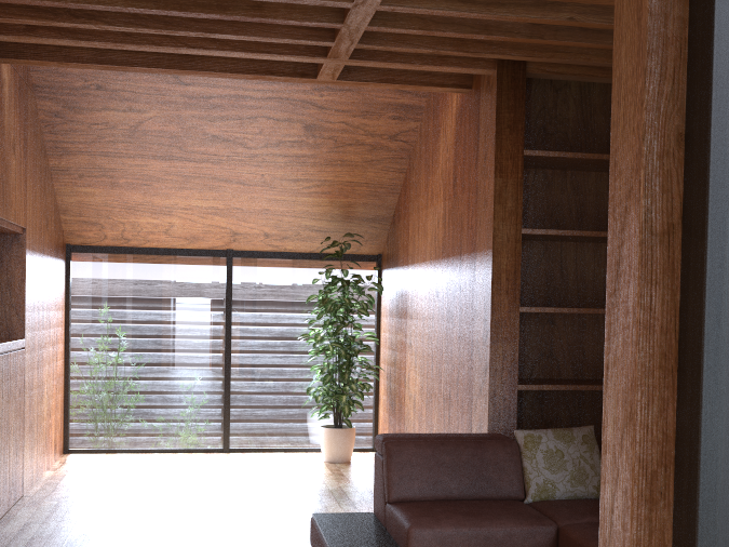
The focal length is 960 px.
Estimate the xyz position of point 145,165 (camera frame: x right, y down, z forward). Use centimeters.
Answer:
(-146, -71, 649)

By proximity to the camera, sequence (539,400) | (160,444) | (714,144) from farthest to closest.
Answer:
(160,444)
(539,400)
(714,144)

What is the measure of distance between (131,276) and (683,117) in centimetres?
646

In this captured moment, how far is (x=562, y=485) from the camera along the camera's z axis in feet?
13.6

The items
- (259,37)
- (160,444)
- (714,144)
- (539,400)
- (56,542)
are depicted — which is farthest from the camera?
(160,444)

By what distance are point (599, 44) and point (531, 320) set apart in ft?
5.00

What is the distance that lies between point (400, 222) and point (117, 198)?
78.2 inches

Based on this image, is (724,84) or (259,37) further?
(259,37)

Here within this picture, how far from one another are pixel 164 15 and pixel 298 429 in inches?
159

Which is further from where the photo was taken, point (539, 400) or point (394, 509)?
point (539, 400)

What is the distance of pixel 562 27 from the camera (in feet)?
13.6

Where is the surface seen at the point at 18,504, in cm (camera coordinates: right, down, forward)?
(-193, 129, 532)

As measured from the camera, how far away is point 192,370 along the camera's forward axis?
7327mm

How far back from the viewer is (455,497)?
4102 millimetres

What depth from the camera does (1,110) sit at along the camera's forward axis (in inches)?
195

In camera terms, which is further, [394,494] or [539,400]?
[539,400]

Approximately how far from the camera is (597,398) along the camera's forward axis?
511cm

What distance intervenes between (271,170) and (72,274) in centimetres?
180

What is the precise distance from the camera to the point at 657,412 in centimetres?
118

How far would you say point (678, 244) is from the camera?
119cm

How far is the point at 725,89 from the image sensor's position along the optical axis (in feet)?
3.74

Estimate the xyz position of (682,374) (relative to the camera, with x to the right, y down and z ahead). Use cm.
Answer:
(39, 12, 117)

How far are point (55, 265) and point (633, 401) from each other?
238 inches
